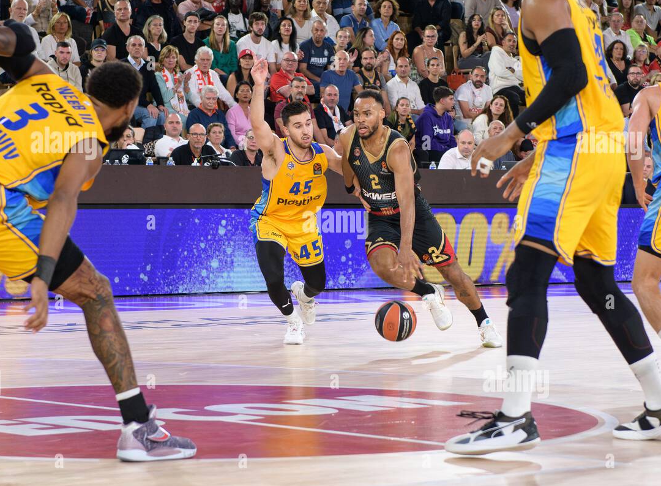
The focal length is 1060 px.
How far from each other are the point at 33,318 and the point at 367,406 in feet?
6.83

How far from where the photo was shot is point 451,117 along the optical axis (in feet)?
53.1

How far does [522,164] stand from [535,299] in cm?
82

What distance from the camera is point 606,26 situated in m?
19.7

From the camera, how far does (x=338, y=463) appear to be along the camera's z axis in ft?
13.0

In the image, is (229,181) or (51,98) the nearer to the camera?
(51,98)

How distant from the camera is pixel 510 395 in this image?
421 cm

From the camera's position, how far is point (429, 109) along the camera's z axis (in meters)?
15.7

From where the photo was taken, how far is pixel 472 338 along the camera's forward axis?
898cm

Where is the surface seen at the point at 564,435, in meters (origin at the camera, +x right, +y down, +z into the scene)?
(1.01, 0.83, 4.56)

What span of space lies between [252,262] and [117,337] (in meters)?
9.62

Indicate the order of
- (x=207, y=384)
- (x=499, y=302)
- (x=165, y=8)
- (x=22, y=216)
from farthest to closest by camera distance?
1. (x=165, y=8)
2. (x=499, y=302)
3. (x=207, y=384)
4. (x=22, y=216)

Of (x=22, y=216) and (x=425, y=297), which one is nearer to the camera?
(x=22, y=216)

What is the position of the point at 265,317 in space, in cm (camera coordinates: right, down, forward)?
(-66, 77, 1085)

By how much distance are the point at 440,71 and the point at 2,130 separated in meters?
13.3

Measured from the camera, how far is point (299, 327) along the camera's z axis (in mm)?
8551

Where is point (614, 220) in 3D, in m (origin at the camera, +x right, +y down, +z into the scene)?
(1.22, -0.10, 4.57)

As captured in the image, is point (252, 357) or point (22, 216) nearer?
point (22, 216)

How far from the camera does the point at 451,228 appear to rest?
1469 centimetres

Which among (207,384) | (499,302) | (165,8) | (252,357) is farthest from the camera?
(165,8)

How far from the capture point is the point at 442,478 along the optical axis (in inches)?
147

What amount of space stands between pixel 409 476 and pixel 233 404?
1.91 metres

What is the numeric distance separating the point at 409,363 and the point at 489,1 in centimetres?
1301
